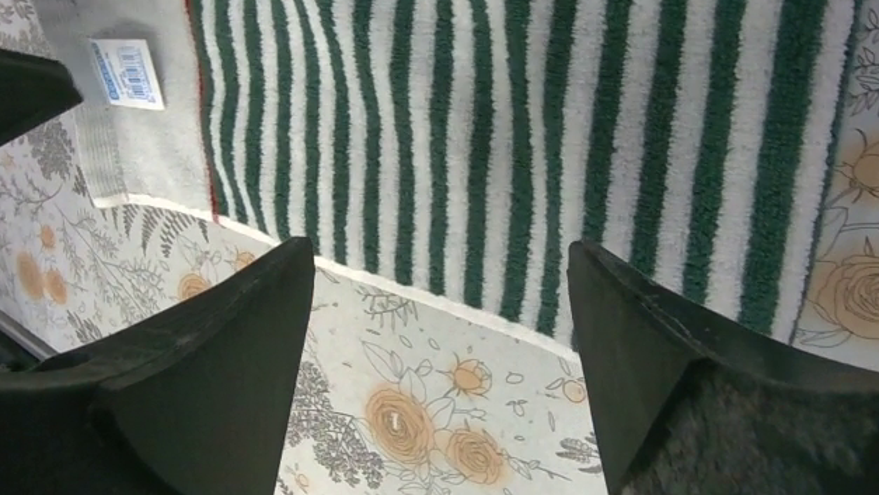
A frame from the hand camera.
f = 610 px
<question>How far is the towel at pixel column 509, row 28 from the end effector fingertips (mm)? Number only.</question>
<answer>86</answer>
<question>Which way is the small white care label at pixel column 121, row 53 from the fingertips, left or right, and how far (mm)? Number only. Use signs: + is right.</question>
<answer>-159</answer>
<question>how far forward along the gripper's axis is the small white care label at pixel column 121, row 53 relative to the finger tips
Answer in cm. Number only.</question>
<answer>15.5</answer>
